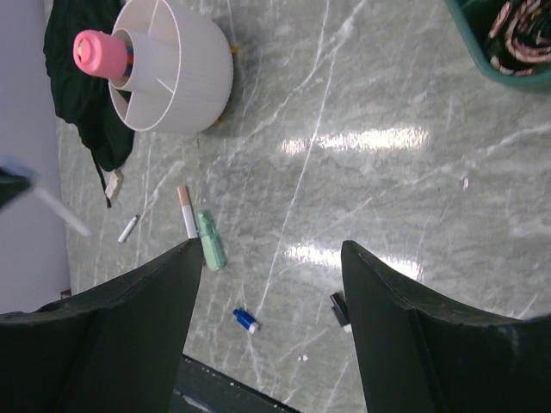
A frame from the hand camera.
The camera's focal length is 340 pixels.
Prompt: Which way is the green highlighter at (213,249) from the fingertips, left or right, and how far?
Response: Left: 90 millimetres.

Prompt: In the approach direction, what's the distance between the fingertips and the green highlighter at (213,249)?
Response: 166 millimetres.

